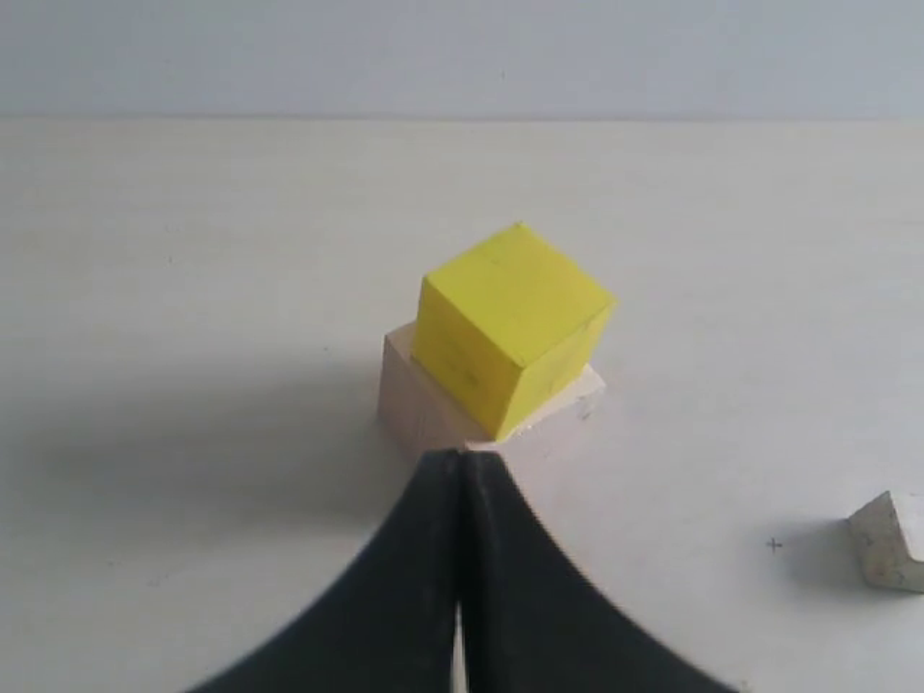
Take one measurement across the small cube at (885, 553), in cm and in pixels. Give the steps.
Physical size ≈ 5.1 cm
Opposite edges: (885, 491), (885, 588)
Size in the image = 588 - 491 = 97 px
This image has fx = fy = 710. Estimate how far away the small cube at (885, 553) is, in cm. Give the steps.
Depth = focal length × physical size / size in the image = 710 × 5.1 / 97 = 37.3 cm
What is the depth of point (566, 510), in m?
0.39
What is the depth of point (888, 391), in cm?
47.9
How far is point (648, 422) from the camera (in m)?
0.43
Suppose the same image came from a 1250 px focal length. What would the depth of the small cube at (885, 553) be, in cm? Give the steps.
Depth = focal length × physical size / size in the image = 1250 × 5.1 / 97 = 65.7 cm
